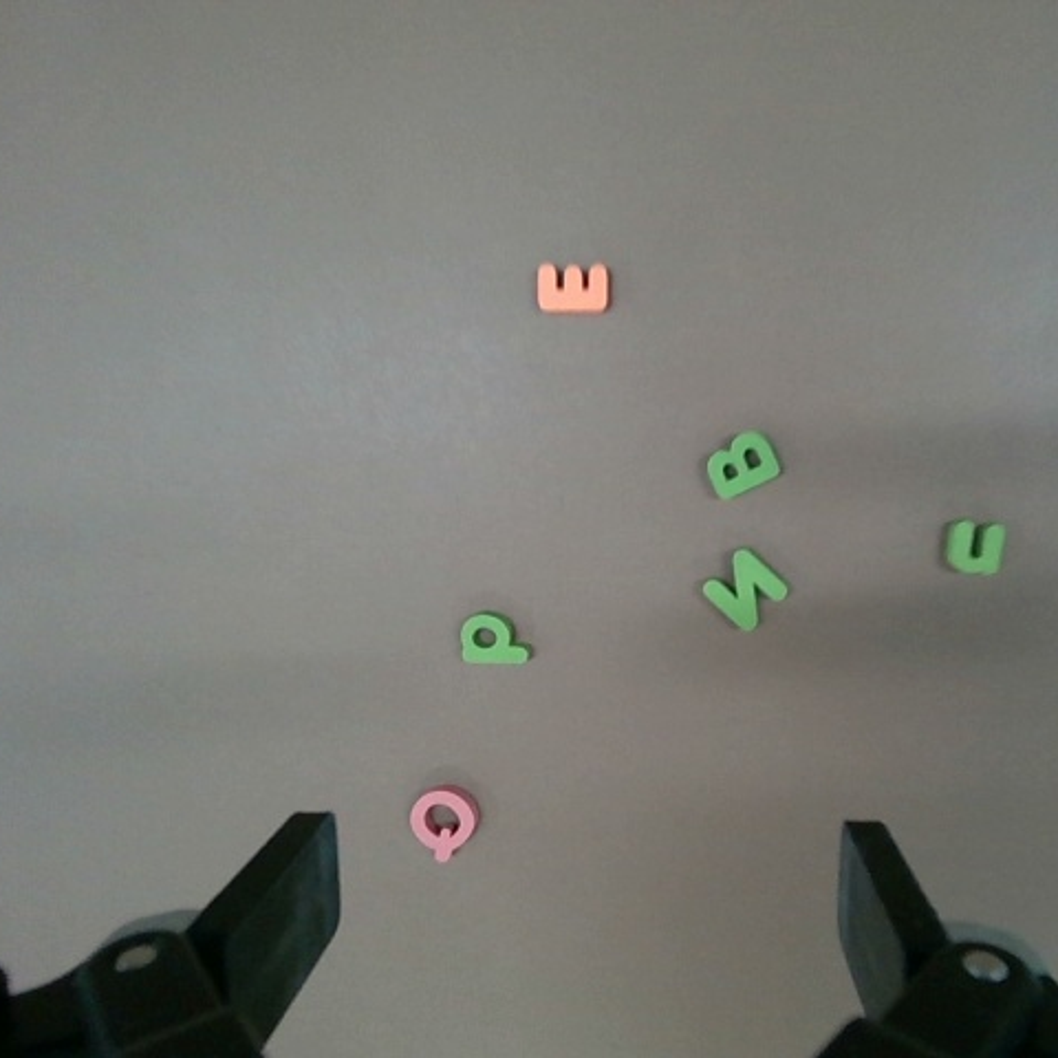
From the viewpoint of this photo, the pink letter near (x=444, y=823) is 44 centimetres away.
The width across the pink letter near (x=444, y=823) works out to 4 centimetres.
